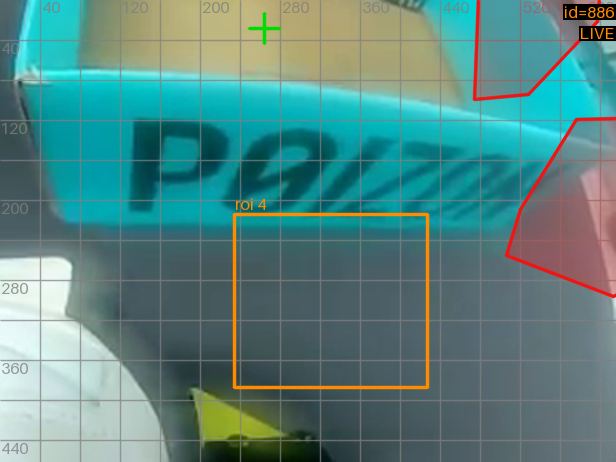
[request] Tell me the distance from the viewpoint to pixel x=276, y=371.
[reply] 30.4 cm
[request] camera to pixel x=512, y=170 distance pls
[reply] 29.6 cm
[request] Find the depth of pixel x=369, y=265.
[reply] 36.1 cm
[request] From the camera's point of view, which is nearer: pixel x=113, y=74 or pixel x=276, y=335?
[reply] Pixel x=113, y=74
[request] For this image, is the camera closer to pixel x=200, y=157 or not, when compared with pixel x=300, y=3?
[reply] Yes
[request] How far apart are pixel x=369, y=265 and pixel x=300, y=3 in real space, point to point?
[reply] 27.4 cm
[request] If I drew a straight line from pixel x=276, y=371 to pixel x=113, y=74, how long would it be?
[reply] 22.0 cm
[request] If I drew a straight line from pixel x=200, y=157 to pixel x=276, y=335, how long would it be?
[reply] 14.3 cm
